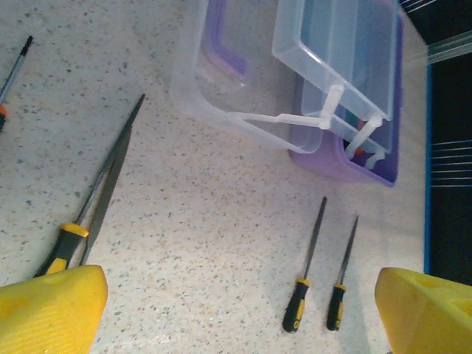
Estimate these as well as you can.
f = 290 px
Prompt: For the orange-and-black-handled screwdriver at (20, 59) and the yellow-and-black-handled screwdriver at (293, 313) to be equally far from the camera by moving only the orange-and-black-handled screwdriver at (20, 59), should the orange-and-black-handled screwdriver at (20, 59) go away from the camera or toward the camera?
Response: Away from the camera

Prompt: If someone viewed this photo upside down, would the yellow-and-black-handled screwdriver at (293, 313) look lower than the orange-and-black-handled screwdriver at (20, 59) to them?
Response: No

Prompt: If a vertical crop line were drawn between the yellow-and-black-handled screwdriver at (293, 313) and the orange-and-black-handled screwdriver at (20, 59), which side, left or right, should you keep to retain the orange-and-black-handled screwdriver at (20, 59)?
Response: Left

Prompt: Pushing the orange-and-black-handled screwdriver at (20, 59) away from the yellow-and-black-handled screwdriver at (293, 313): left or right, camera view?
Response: Left

